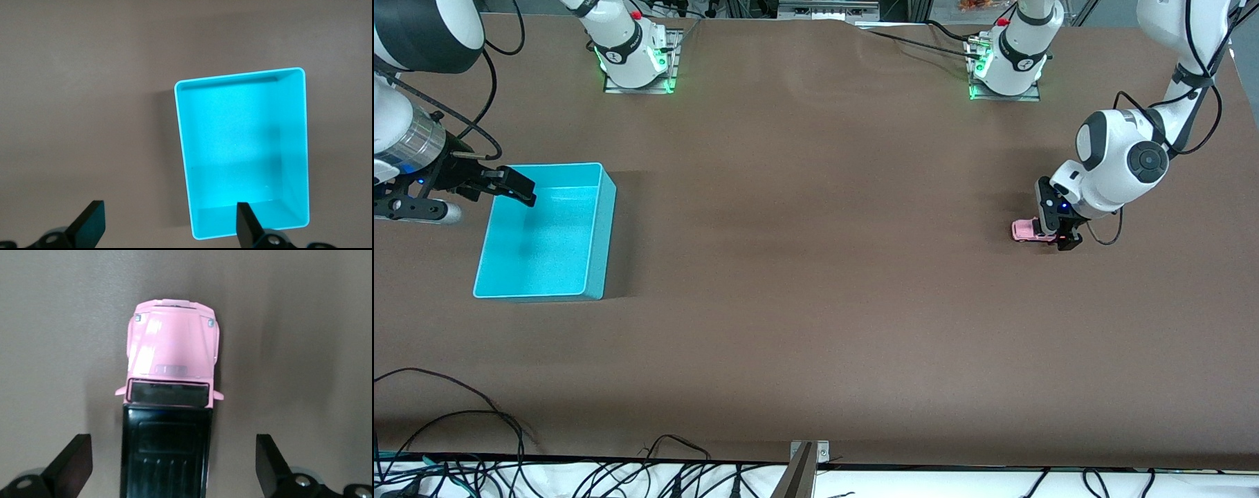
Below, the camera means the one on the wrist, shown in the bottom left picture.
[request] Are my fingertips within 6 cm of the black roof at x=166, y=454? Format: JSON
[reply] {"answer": true}
